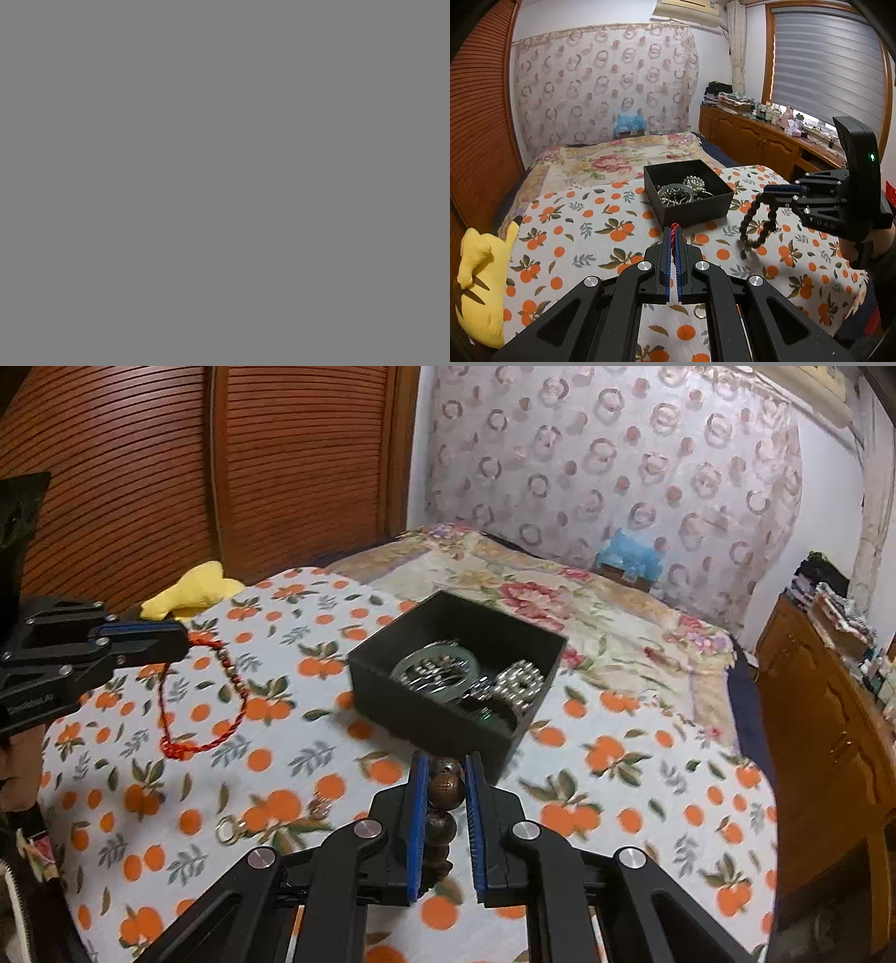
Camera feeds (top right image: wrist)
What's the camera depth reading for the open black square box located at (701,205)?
about 26.6 cm
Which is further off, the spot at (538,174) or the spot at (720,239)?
the spot at (538,174)
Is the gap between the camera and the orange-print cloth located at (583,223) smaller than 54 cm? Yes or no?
yes
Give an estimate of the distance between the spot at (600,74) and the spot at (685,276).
about 213.7 cm
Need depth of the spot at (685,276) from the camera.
about 7.6 cm
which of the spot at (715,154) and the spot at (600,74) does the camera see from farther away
the spot at (600,74)
